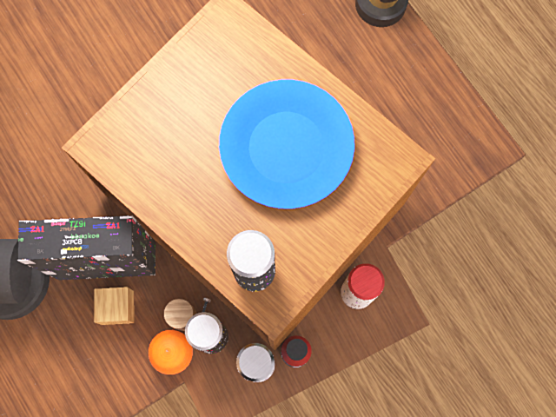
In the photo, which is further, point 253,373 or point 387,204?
point 253,373

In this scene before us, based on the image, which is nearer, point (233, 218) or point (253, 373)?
point (233, 218)

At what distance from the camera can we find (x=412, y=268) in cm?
208.1

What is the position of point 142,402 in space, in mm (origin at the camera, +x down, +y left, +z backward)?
(302, 212, -1160)

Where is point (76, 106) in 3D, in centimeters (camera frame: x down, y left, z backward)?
(-17.4, 34.5, -127.3)

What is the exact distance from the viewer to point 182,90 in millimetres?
1006

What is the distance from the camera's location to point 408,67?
128.8 cm

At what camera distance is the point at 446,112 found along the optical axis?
1269 mm

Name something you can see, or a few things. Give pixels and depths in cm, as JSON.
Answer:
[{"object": "plate", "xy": [287, 143], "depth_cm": 98.4}]

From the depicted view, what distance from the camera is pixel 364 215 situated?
966 millimetres

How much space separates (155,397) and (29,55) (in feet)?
2.05

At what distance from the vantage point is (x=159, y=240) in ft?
3.97

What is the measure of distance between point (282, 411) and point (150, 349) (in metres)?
0.95

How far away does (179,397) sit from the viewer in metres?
2.00

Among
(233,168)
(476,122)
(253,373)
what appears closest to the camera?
(233,168)

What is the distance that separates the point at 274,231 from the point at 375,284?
195mm

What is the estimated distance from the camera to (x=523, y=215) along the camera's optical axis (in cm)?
211.5

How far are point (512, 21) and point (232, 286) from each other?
5.435 feet
